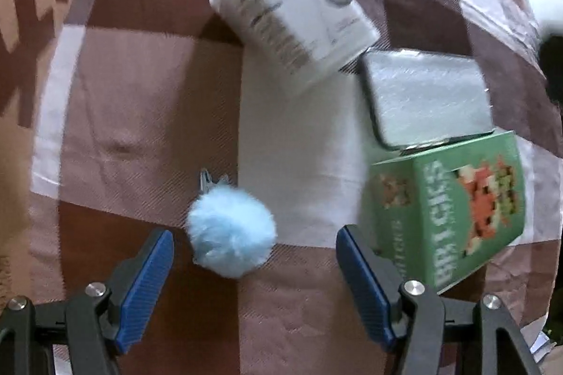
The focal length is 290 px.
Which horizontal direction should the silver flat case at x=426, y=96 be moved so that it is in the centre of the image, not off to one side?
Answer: left
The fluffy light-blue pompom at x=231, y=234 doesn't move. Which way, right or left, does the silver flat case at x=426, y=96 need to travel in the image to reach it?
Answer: left
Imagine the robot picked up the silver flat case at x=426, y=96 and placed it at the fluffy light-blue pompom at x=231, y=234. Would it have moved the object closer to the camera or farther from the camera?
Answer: closer
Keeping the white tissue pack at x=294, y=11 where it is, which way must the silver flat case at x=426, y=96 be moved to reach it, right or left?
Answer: left
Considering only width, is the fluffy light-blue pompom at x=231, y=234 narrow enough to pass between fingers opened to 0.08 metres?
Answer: Yes
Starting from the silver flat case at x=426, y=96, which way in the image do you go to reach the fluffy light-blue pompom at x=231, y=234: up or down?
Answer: down
